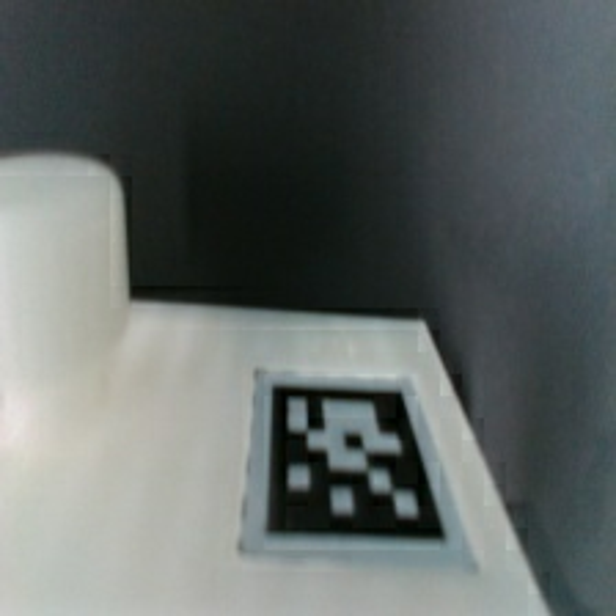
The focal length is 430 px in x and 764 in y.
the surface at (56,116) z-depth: 0.07 metres
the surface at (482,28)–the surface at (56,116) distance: 0.07 metres
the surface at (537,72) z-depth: 0.07 metres
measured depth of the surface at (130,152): 0.07 metres
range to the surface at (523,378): 0.09 metres
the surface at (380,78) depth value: 0.07 metres
